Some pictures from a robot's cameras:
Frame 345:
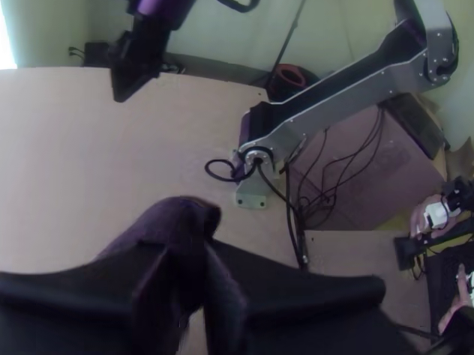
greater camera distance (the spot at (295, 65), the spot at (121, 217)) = spot at (295, 65)
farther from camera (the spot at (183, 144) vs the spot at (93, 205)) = spot at (183, 144)
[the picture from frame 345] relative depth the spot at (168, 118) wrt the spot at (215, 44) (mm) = -1256
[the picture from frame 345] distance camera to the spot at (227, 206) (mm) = 408
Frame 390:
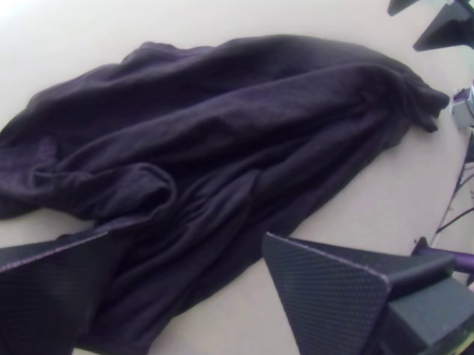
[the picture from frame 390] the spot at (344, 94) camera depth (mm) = 273
